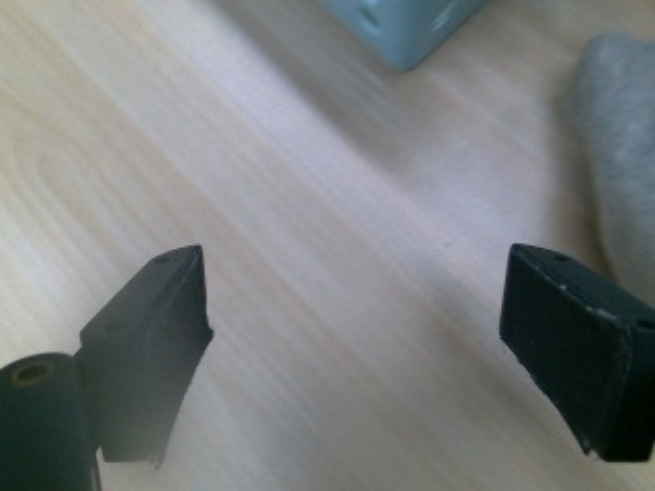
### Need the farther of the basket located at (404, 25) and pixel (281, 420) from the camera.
pixel (281, 420)

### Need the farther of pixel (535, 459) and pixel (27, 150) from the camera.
pixel (27, 150)

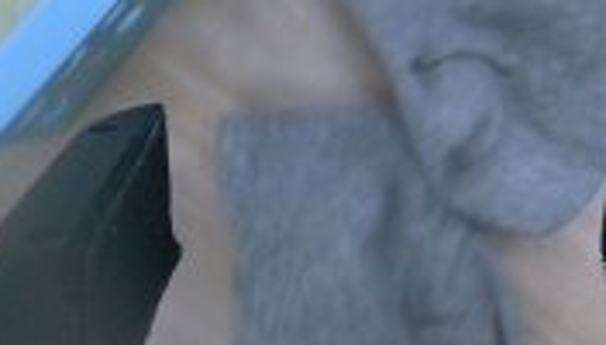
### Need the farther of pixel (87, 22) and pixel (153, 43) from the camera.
pixel (153, 43)

